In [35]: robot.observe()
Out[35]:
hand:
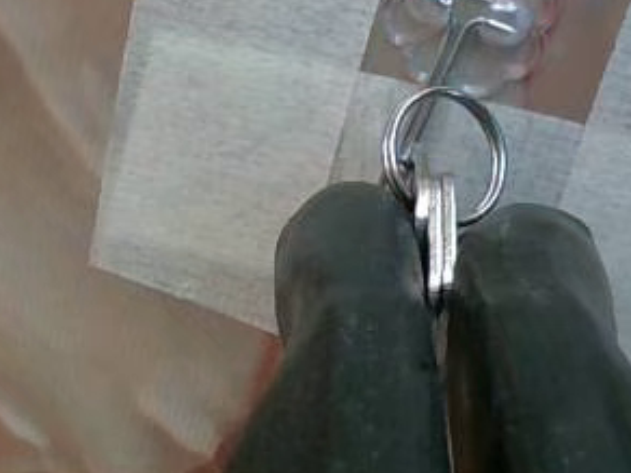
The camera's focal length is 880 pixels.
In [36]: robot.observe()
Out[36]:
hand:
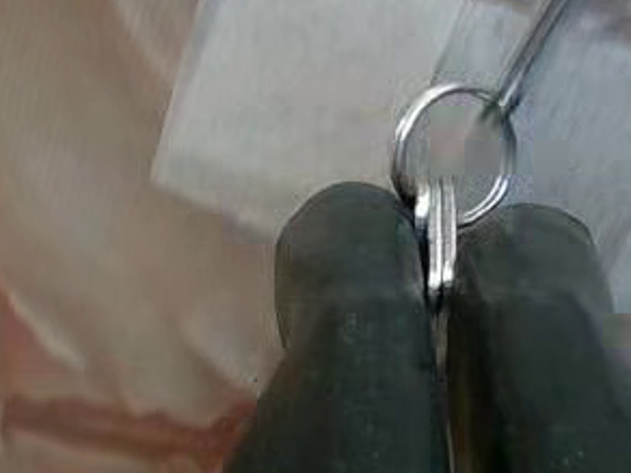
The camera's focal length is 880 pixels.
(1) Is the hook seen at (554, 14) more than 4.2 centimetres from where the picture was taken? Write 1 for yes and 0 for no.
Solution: 1
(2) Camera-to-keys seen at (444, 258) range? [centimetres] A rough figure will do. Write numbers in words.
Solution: Eleven centimetres
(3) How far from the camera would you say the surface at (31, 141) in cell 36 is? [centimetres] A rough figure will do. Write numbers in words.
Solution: Thirteen centimetres
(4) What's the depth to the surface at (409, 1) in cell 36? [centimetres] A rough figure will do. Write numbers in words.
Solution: Eleven centimetres
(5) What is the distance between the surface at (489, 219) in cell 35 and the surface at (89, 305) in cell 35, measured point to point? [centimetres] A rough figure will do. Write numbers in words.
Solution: Seven centimetres
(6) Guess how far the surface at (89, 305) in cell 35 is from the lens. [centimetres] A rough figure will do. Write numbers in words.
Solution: Fourteen centimetres
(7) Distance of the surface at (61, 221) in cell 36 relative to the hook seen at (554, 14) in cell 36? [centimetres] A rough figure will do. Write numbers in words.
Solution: Eight centimetres
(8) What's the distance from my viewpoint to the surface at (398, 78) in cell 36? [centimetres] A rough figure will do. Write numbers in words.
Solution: Eleven centimetres
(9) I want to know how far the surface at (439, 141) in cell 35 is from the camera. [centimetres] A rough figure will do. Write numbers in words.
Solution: Twelve centimetres
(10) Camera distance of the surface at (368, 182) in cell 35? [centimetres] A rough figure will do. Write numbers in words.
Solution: Twelve centimetres
